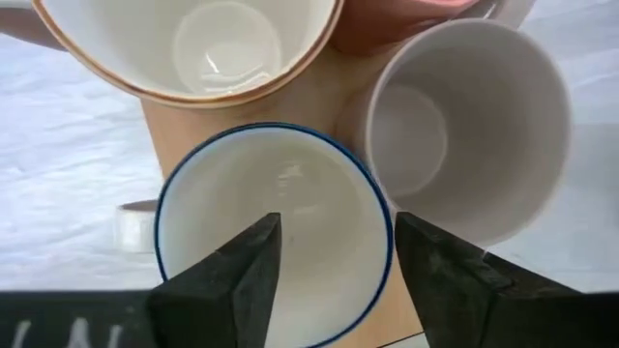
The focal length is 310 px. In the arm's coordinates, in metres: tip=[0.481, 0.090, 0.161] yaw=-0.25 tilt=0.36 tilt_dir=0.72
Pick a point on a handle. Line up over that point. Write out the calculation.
Handle: at (133, 232)
Going straight down, the gripper lands at: (284, 189)
Offset right in the image ≈ -0.124 m
Offset up in the image ≈ -0.032 m
Image right, in the arm's axes = (cos(yaw), sin(yaw)) = (cos(-0.25), sin(-0.25)) = (0.969, -0.247)
Image up, in the arm's axes = (-sin(yaw), cos(yaw)) = (0.247, 0.969)
Move = offset right × image right + offset up × image up = -0.124 × (0.969, -0.247) + (-0.032) × (0.247, 0.969) = (-0.128, 0.000) m
Target = tip + move = (0.481, 0.090) + (-0.128, 0.000) = (0.353, 0.090) m
Length of the move = √((-0.128)² + 0.000²) = 0.128 m
Lined up already (within 0.02 m)? 0.128 ≥ 0.02, so no
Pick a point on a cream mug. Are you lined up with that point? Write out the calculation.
Cream mug: at (455, 127)
Going straight down, the gripper lands at: (284, 189)
Offset right in the image ≈ 0.118 m
Offset up in the image ≈ 0.049 m
Image right, in the arm's axes = (cos(yaw), sin(yaw)) = (cos(-0.25), sin(-0.25)) = (0.969, -0.247)
Image up, in the arm's axes = (-sin(yaw), cos(yaw)) = (0.247, 0.969)
Move = offset right × image right + offset up × image up = 0.118 × (0.969, -0.247) + 0.049 × (0.247, 0.969) = (0.126, 0.018) m
Target = tip + move = (0.481, 0.090) + (0.126, 0.018) = (0.607, 0.108) m
Length of the move = √(0.126² + 0.018²) = 0.127 m
Lined up (within 0.02 m)? 0.127 ≥ 0.02, so no
